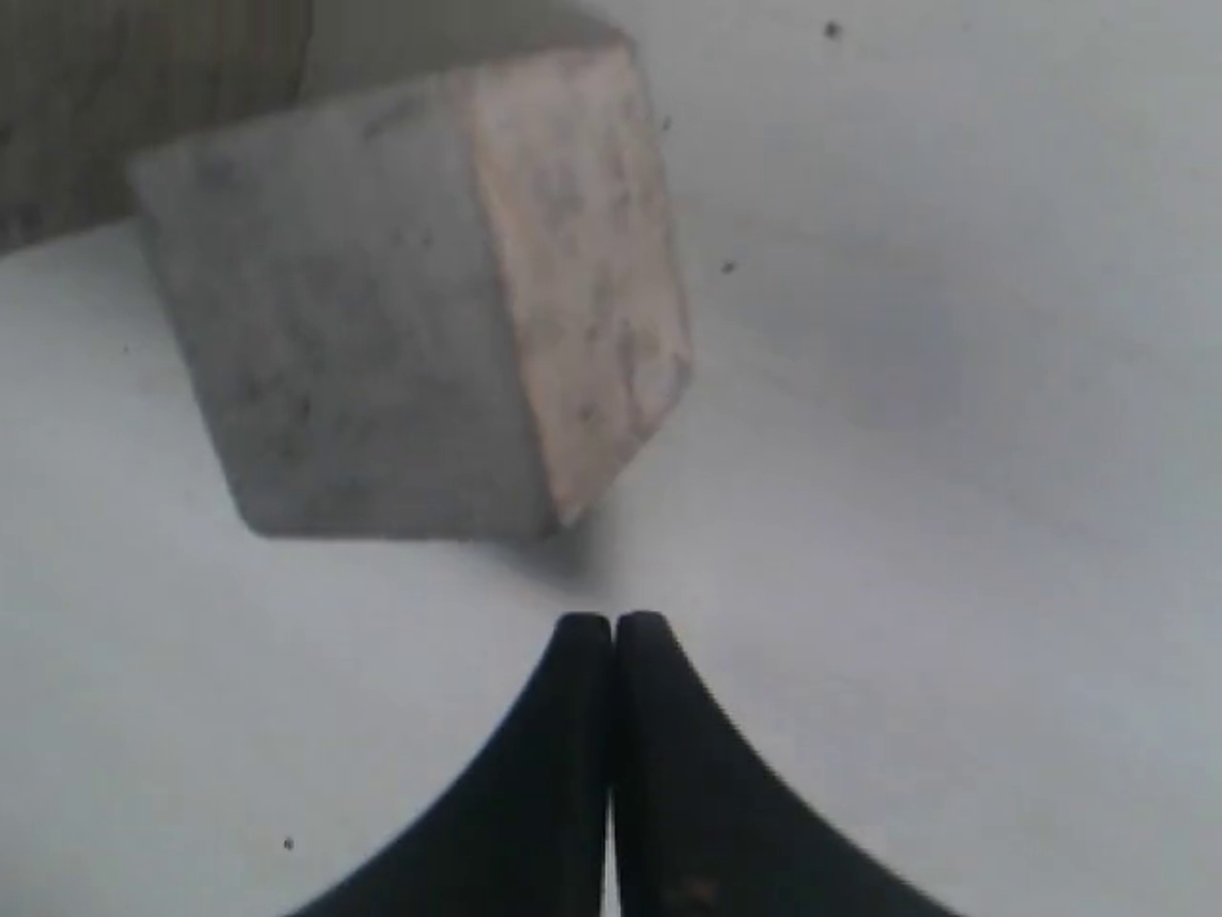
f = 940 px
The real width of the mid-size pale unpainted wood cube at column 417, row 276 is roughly 5 cm.
